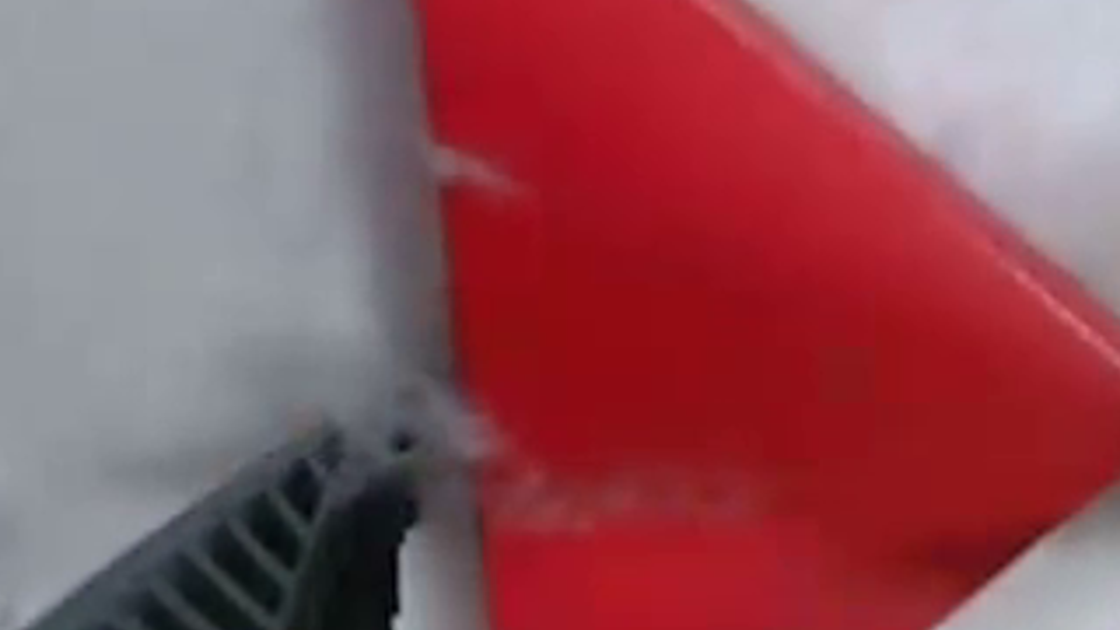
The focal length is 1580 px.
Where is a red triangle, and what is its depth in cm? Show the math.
Location: (789, 390)
Endpoints: (458, 336), (1048, 263)
Apparent span = sqrt((1048 - 458)**2 + (336 - 263)**2) = 594 px
Real span ~ 4.2 cm
Distance = focal length * real span / apparent span = 1580 * 4.2 / 594 = 11.2 cm
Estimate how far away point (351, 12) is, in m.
0.106
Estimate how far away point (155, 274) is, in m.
0.114
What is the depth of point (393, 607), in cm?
11.8
